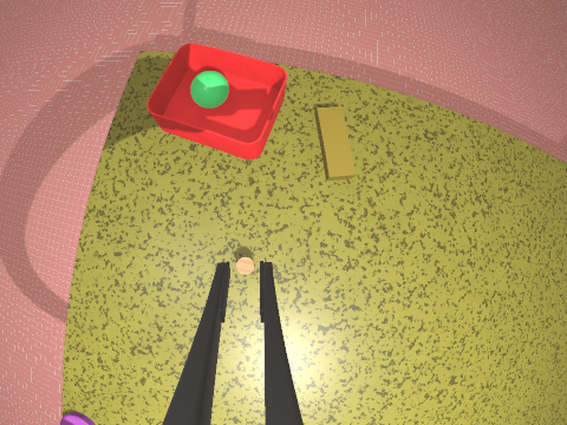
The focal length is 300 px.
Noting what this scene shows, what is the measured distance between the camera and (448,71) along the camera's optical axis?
4.459 feet

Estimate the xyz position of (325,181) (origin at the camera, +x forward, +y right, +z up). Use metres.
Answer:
(0.508, 0.071, 0.053)

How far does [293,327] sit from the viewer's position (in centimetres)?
46.7

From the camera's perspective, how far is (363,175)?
51.5 cm

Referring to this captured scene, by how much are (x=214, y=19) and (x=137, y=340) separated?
1480mm

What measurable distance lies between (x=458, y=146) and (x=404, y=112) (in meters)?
0.136

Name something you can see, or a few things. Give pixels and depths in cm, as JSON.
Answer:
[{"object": "bin", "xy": [230, 116], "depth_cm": 51.0}, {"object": "cylinder", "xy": [245, 266], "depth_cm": 44.4}, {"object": "block", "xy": [334, 143], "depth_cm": 49.4}, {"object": "ball", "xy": [209, 89], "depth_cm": 45.0}]

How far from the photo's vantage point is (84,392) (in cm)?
41.2

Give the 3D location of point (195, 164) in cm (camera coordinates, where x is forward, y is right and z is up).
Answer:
(49.5, -14.9, 8.2)

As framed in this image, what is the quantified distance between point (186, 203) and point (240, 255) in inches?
4.92

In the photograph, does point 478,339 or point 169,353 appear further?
point 478,339

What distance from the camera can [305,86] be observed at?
53.4cm

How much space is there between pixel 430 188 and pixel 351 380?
0.372 meters

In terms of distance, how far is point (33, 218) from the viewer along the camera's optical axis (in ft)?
3.524

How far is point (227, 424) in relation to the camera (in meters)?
0.430

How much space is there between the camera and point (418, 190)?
0.520m
